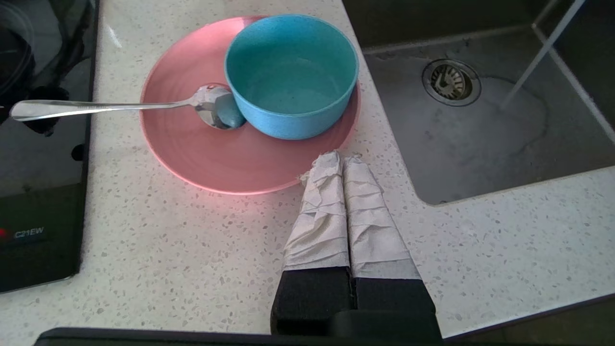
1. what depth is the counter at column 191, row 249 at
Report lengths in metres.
0.262 metres
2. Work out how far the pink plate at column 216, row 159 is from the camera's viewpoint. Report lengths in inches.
10.6 inches
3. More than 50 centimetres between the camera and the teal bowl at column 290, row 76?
No
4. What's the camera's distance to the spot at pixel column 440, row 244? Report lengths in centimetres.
26.4 centimetres
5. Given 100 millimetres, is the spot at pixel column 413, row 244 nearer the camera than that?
No
